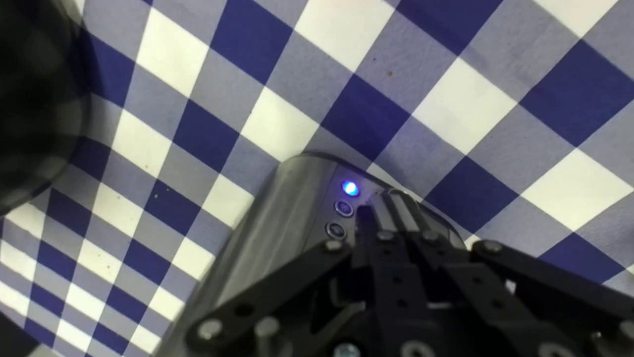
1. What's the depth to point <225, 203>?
approximately 30.0 centimetres
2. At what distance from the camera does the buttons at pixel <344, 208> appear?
approximately 20.0 centimetres
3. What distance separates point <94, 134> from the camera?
approximately 30.0 centimetres
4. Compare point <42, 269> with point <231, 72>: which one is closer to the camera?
point <231, 72>
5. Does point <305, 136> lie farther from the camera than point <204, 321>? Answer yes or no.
yes
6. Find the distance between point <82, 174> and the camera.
approximately 32.6 centimetres
